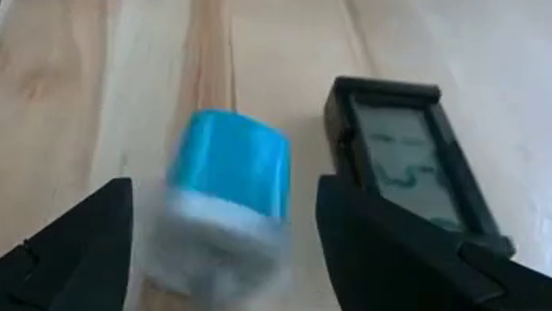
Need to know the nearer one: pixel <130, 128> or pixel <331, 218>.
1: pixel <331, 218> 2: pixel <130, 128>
1
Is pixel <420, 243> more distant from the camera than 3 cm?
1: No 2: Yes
2
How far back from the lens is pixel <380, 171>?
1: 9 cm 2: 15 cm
2
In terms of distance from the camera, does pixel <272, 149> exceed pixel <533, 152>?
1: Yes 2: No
2
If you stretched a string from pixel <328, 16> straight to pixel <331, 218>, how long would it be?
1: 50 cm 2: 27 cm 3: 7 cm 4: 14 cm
4
